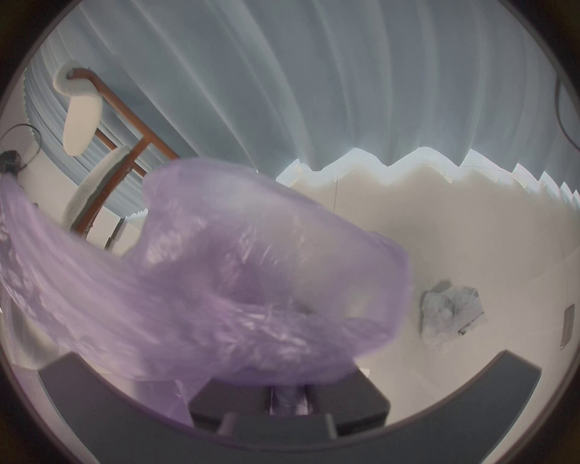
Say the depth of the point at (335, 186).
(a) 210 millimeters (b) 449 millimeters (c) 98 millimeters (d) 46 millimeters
(b) 449 millimeters
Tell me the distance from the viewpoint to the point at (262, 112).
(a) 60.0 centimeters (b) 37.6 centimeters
(b) 37.6 centimeters
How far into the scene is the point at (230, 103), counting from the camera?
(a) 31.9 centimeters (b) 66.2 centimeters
(a) 31.9 centimeters
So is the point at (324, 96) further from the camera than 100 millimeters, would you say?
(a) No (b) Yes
(b) Yes
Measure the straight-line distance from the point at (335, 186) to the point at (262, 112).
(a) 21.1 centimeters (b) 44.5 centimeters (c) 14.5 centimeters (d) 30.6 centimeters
(d) 30.6 centimeters
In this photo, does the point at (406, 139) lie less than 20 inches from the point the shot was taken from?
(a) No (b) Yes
(b) Yes
